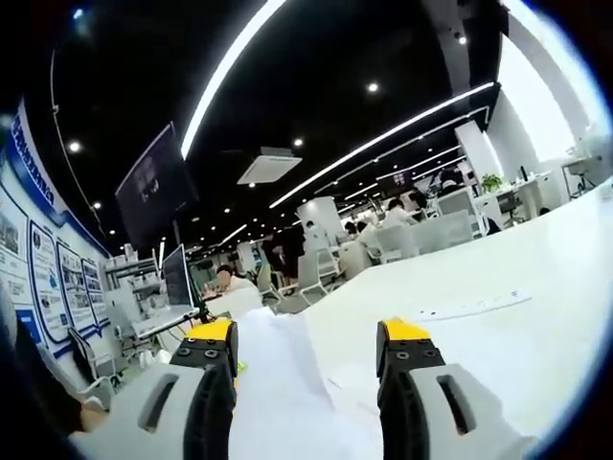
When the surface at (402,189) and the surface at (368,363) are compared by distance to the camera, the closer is the surface at (368,363).
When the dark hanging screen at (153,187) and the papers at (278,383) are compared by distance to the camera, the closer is the papers.
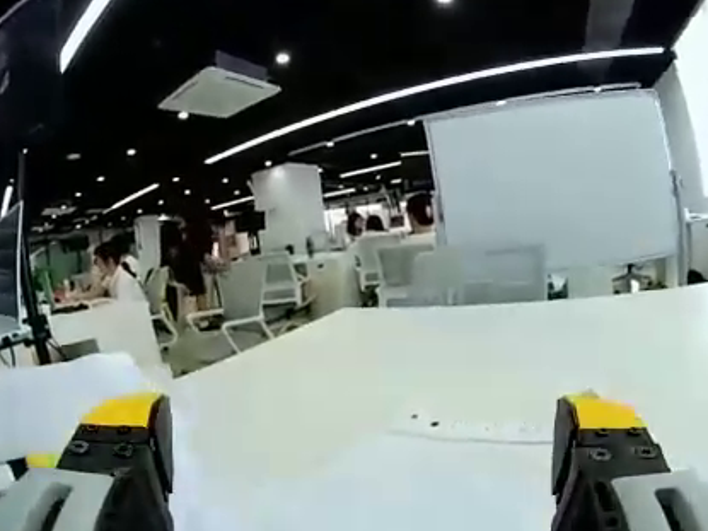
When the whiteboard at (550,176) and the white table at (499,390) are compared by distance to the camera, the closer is the white table.
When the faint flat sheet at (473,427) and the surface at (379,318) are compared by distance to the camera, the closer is the faint flat sheet at (473,427).
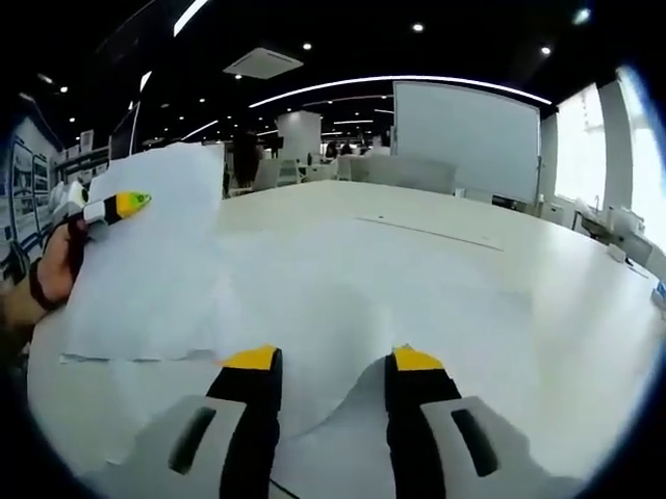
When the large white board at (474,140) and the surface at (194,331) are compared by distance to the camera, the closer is the surface at (194,331).
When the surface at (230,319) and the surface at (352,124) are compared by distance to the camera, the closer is the surface at (230,319).
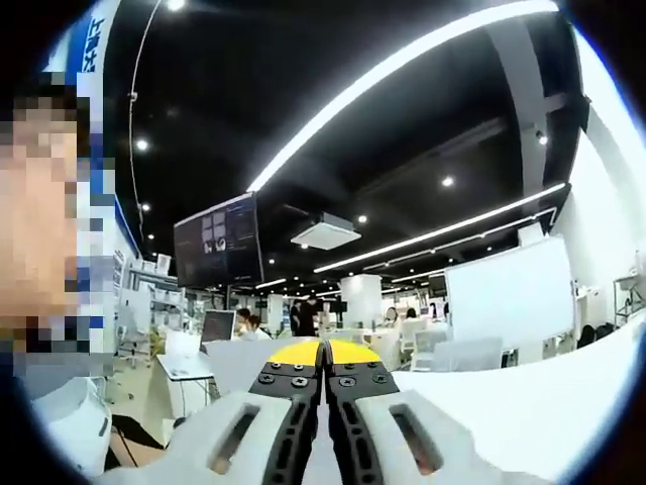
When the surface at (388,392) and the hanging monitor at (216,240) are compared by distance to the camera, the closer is the surface at (388,392).
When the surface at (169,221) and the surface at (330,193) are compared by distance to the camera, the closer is the surface at (330,193).
